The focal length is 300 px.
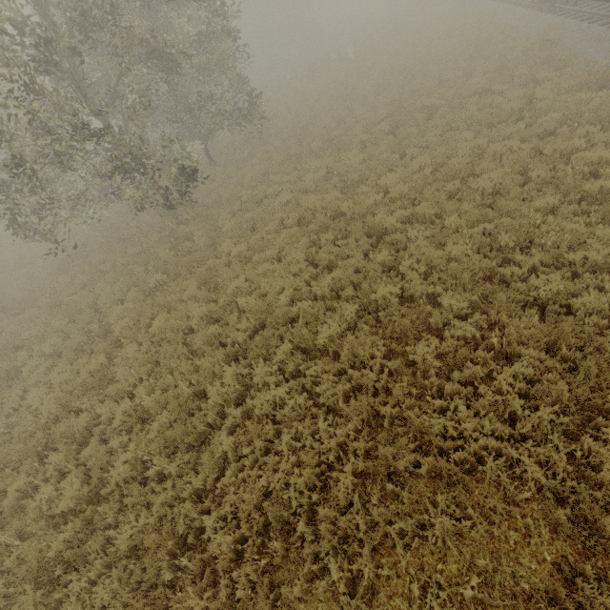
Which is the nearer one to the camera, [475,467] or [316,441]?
[475,467]

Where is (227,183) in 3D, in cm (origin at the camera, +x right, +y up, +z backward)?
(-435, 680, -1706)

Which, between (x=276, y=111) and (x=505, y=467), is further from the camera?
(x=276, y=111)

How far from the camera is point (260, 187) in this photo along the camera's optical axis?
1512 cm

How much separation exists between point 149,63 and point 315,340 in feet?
42.0

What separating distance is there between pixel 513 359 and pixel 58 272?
18.9 meters

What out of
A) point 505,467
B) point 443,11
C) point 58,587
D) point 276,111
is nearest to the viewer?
point 505,467

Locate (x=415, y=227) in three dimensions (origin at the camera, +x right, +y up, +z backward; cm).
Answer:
(305, 215, -846)

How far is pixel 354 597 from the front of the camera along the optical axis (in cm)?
388

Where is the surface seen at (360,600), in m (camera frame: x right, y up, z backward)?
(0.67, -3.53, -3.64)

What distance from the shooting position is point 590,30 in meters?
14.0

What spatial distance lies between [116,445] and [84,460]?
101 centimetres

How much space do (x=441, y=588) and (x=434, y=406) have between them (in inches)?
91.2

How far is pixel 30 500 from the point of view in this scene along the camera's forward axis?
18.8 ft

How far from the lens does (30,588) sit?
4734 millimetres

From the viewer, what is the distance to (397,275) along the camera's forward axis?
24.9ft

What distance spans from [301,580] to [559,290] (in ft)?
20.3

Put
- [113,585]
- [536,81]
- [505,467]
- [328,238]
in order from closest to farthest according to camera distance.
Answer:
1. [505,467]
2. [113,585]
3. [328,238]
4. [536,81]

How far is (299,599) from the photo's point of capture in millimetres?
4035

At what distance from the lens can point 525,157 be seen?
8523 mm

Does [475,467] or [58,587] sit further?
[58,587]

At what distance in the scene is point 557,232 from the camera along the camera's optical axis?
6543 millimetres
